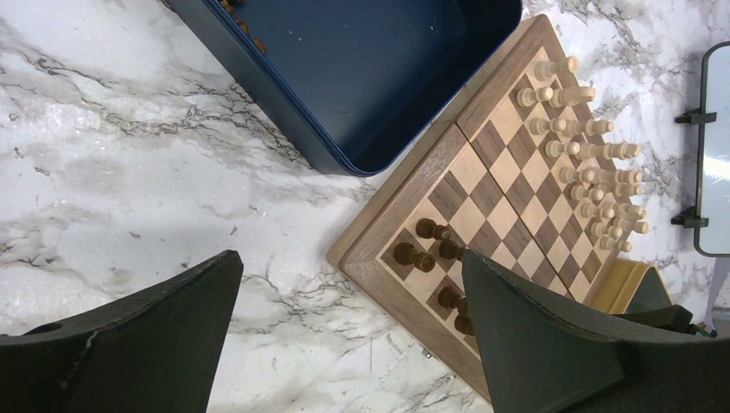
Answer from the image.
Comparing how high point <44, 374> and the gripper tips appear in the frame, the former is lower.
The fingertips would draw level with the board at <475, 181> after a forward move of 136 mm.
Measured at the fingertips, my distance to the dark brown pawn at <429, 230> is 141 mm.
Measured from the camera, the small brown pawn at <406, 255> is 273 mm away.
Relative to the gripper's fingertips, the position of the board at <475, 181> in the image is higher.
